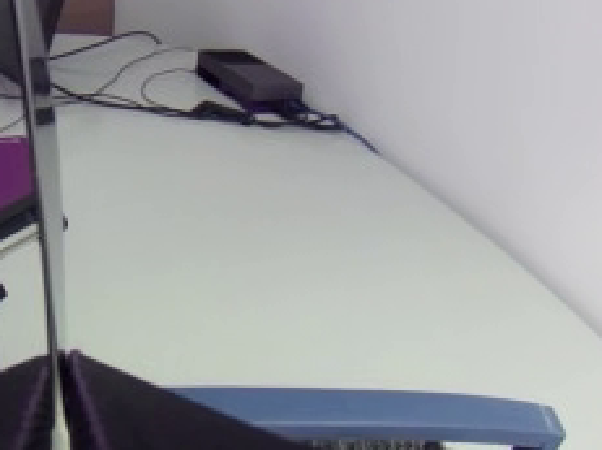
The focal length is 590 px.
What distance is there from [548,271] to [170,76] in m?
0.856

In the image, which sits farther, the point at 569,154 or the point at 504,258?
the point at 504,258

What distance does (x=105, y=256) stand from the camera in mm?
606

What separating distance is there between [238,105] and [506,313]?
66.2 cm

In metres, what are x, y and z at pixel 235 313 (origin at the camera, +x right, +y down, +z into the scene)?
(-0.062, 0.086, 0.574)

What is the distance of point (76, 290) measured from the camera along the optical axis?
21.41 inches

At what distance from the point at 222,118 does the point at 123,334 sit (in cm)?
59.9

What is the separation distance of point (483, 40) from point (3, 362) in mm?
735

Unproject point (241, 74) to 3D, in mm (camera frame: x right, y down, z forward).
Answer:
(-106, -287, 1111)

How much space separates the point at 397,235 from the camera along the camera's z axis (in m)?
0.784

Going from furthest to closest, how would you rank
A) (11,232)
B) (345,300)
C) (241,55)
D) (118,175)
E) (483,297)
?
(241,55) > (118,175) > (483,297) > (345,300) > (11,232)

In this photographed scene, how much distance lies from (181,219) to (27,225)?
0.482 meters

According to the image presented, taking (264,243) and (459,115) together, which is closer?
(264,243)

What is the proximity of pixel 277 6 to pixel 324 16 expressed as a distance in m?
0.173

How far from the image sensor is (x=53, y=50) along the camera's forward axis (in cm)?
127.6

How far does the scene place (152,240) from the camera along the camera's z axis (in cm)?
65.2

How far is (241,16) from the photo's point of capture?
135.8cm

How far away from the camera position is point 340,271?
0.680 metres

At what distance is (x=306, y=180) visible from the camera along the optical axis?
878 millimetres

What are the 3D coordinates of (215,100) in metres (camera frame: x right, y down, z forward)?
(-0.159, -0.239, 1.115)

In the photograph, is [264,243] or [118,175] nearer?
[264,243]

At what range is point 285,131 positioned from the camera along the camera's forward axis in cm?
103.7

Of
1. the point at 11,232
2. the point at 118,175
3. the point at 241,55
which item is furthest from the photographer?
the point at 241,55
